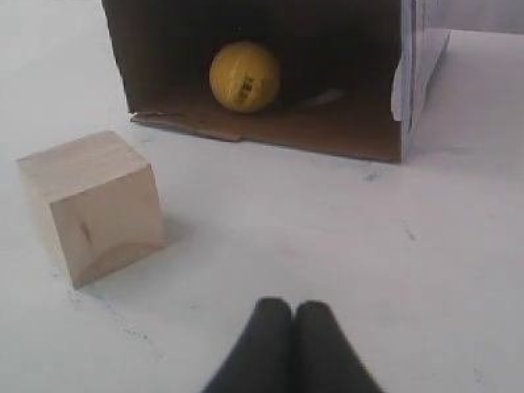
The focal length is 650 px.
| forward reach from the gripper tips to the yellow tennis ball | 42.4 centimetres |
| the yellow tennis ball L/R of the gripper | left |
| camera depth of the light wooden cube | 36.2 centimetres |
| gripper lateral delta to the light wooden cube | left: 10.9 centimetres |
